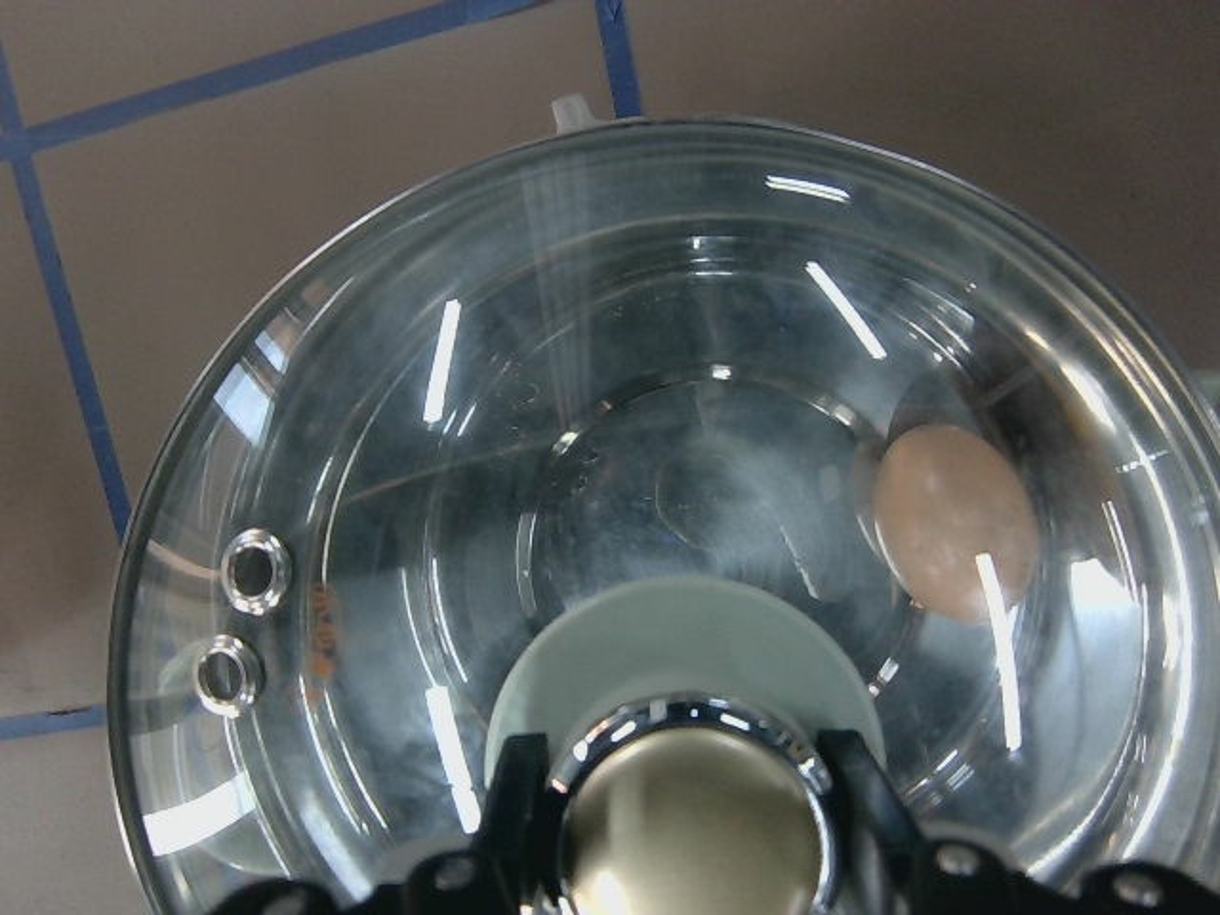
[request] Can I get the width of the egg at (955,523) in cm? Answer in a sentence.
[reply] Side to side, the width of the egg at (955,523) is about 4.1 centimeters.
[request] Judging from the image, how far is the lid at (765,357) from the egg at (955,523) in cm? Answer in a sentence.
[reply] Measured point to point, the lid at (765,357) and the egg at (955,523) are 6.7 centimeters apart.
